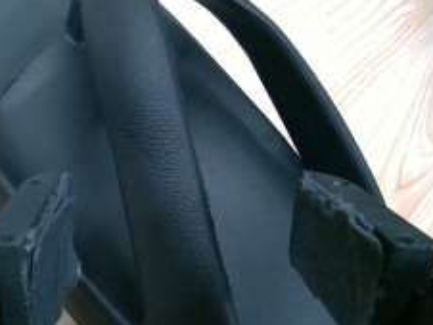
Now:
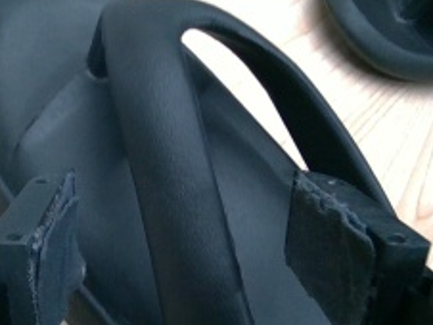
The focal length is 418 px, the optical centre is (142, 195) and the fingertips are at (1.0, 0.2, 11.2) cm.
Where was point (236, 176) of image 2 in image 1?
[216, 142]
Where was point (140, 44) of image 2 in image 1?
[119, 9]
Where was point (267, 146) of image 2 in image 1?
[248, 112]
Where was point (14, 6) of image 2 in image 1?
out of view
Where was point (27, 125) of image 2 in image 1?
[4, 88]
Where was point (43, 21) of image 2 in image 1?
out of view
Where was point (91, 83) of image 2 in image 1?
[69, 46]
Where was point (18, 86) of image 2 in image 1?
out of view
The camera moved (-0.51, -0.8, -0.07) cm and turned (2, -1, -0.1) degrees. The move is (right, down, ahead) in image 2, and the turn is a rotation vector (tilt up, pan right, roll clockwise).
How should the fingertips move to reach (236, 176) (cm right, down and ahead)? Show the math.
In image 1: (216, 142)
Lens distortion: small
Corrected for the turn = (216, 142) rotated by (-2, 1, 0.1) degrees = (223, 157)
Disparity in y = 157 - 176 = -19 px
Pixels from centre = 157 - 195 = -38 px
Depth = (focal length * move down - pixels from centre * move ahead) / disparity = (418 * (-0.8) - (-38) * (-0.07)) / (-19) = (-334.4 - 2.66) / (-19) = -337.06 / (-19) = 17.7 cm
Right of the camera = (x - centre x) * depth / focal length = (236 - 142) * 17.7 / 418 = 4.0 cm
Down from the camera = (y - centre y) * depth / focal length = (176 - 195) * 17.7 / 418 = -0.8 cm
Offset = (right, down, depth) - fingertips = (4.0, -0.8, 17.7) - (1.0, 0.2, 11.2) = (3.0, -1.0, 6.5) cm
Between the fingers? no
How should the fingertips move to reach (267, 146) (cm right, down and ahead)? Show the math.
In image 1: (248, 112)
Lens distortion: small
Corrected for the turn = (248, 112) rotated by (-2, 1, 0.1) degrees = (255, 127)
Disparity in y = 127 - 146 = -19 px
Pixels from centre = 127 - 195 = -68 px
Depth = (focal length * move down - pixels from centre * move ahead) / disparity = (418 * (-0.8) - (-68) * (-0.07)) / (-19) = (-334.4 - 4.76) / (-19) = -339.16 / (-19) = 17.9 cm
Right of the camera = (x - centre x) * depth / focal length = (267 - 142) * 17.9 / 418 = 5.4 cm
Down from the camera = (y - centre y) * depth / focal length = (146 - 195) * 17.9 / 418 = -2.1 cm
Offset = (right, down, depth) - fingertips = (5.4, -2.1, 17.9) - (1.0, 0.2, 11.2) = (4.4, -2.3, 6.7) cm
Between the fingers? no
